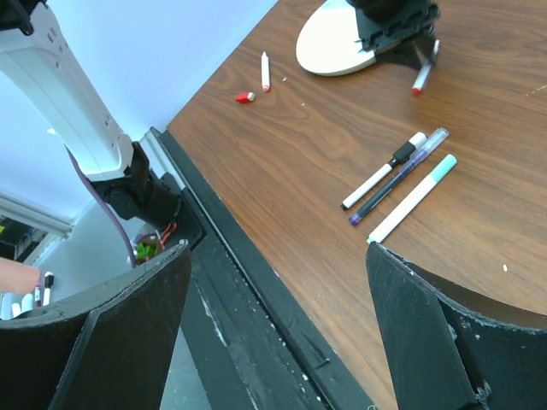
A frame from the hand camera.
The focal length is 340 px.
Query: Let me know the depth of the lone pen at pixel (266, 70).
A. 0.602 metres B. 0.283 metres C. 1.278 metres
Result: A.
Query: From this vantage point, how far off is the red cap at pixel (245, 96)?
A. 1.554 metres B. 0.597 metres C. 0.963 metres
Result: B.
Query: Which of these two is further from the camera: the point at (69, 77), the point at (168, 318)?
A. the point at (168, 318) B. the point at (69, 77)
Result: B.
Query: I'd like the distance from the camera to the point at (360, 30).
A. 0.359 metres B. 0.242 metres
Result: A.
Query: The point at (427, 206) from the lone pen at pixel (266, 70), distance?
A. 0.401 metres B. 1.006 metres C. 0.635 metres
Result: A.
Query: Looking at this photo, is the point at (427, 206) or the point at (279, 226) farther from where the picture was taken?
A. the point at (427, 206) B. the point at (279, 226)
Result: B.
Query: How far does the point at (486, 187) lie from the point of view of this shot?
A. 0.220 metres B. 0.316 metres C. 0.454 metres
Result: B.
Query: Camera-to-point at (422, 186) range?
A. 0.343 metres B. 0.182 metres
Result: A.
